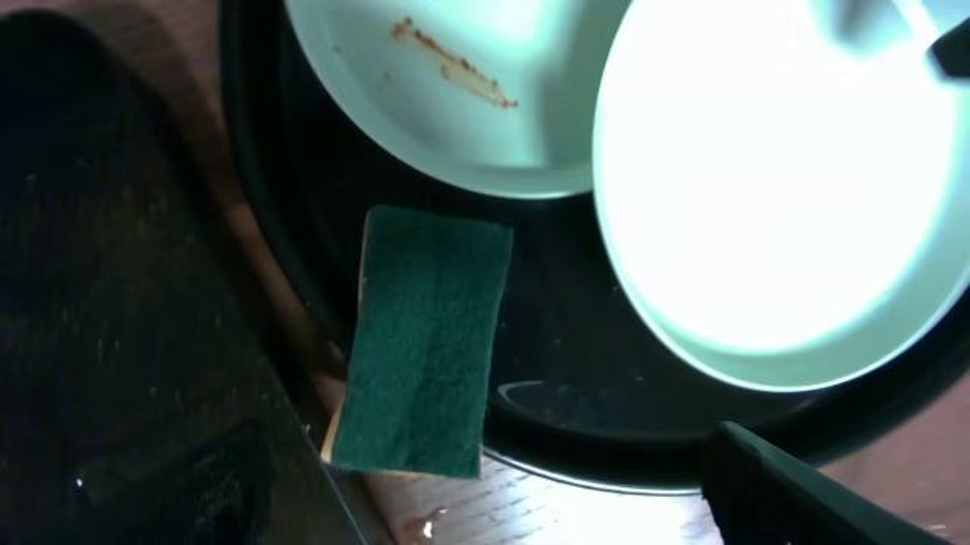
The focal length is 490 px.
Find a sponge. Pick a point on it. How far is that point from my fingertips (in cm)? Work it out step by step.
Where the fingertips would meet: at (482, 447), depth ~ 9.5 cm
Sponge: at (409, 418), depth ~ 16.1 cm
Ahead = object depth - fingertip depth = 16.1 - 9.5 = 6.6 cm
Right of the fingertips ~ -2.5 cm
Down from the fingertips ~ 1.4 cm
Straight-line distance = sqrt(ahead**2 + right**2 + down**2) = sqrt(6.6**2 + (-2.5)**2 + 1.4**2) = 7.2 cm
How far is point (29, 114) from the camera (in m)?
0.194
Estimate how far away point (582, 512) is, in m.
0.217
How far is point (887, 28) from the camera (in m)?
0.187
